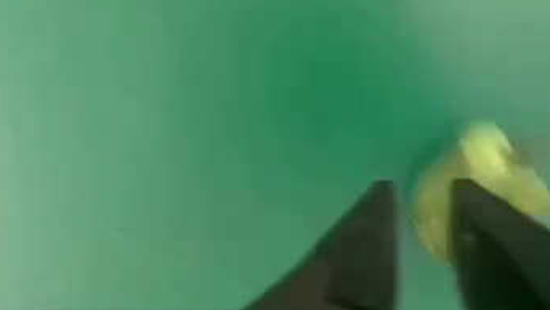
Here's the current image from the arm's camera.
Depth to the surface at (141, 285), please. A rough figure will do. Don't use digits. Answer: six inches
Is the surface at (521, 12) more in the foreground than the surface at (513, 294)? Answer yes or no. Answer: no
how far the surface at (513, 294) from the surface at (141, 285)
A rough figure will do. Don't use digits. Answer: five inches
Please determine how far apart the surface at (294, 158) and the surface at (475, 140) are. A rough figure will do. Don't use digits. Answer: two inches
How far from the camera would you say the surface at (294, 158) is? A rough figure will do. Don't use digits. Answer: six inches
How far are the surface at (521, 12) and the surface at (536, 198) from each other? A rough figure will do. Don't use digits. Answer: two inches
Guess how far the surface at (536, 198) is from the lens. A rough figure will do. Don't use digits. Answer: five inches
